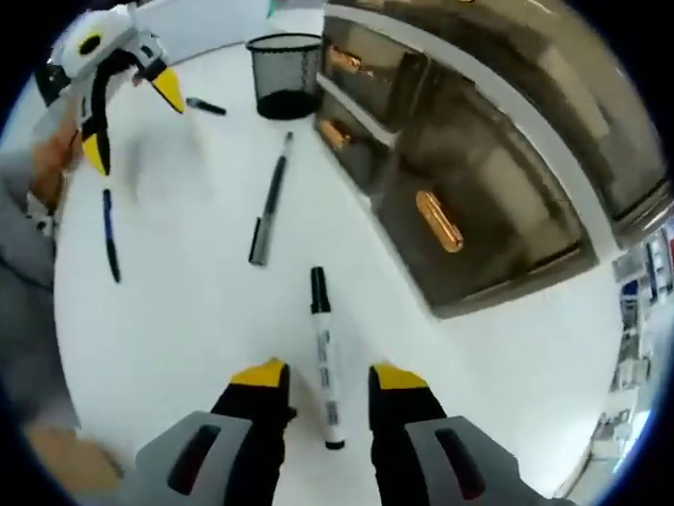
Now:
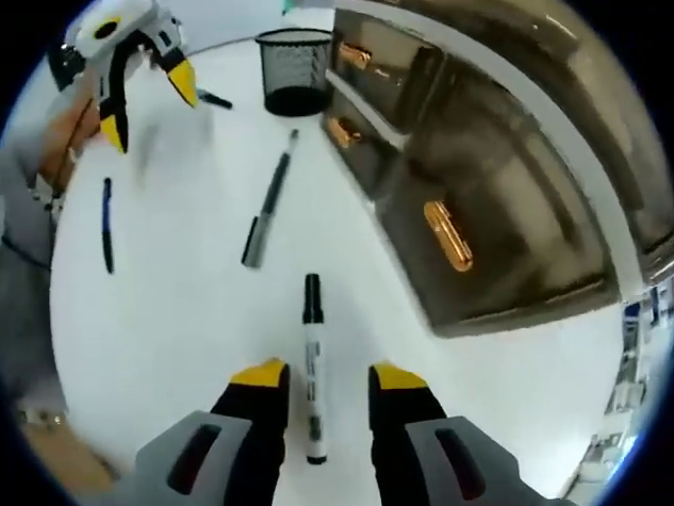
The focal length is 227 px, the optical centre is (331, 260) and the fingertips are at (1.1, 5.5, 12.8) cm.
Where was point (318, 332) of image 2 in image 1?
[327, 321]
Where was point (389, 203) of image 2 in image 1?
[384, 199]
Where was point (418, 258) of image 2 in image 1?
[413, 246]
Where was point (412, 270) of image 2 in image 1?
[409, 257]
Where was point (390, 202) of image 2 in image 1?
[385, 198]
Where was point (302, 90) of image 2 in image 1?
[294, 93]
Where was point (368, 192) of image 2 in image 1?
[363, 187]
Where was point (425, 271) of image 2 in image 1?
[420, 257]
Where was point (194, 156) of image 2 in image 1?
[189, 164]
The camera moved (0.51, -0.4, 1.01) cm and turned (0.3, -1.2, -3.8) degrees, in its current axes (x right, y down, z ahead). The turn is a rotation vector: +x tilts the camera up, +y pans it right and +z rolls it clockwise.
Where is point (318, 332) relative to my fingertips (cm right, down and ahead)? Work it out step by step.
In image 1: (327, 321)
Lens distortion: too large to triangulate
Depth by eye ~ 13.8 cm
Right of the camera = (x - centre x) * depth / focal length = (318 - 331) * 13.8 / 227 = -0.8 cm
Down from the camera = (y - centre y) * depth / focal length = (332 - 260) * 13.8 / 227 = 4.4 cm
From the fingertips = (right, down, depth) - fingertips = (-0.8, 4.4, 13.8) - (1.1, 5.5, 12.8) = (-1.9, -1.1, 1.0) cm
Would the fingertips close on that exact spot? maybe
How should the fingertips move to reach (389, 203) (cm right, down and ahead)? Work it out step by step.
In image 1: (384, 199)
Lens distortion: small
With the camera's turn undone = (384, 199) rotated by (-0.3, 1.2, 3.8) degrees = (393, 204)
Shift in x = 393 - 389 = 4 px, too small to triangulate
Depth by eye ~ 14.6 cm
Right of the camera ~ 3.9 cm
Down from the camera ~ -3.8 cm
From the fingertips = (right, down, depth) - fingertips = (3.9, -3.8, 14.6) - (1.1, 5.5, 12.8) = (2.8, -9.3, 1.8) cm
Would the fingertips close on that exact spot? no
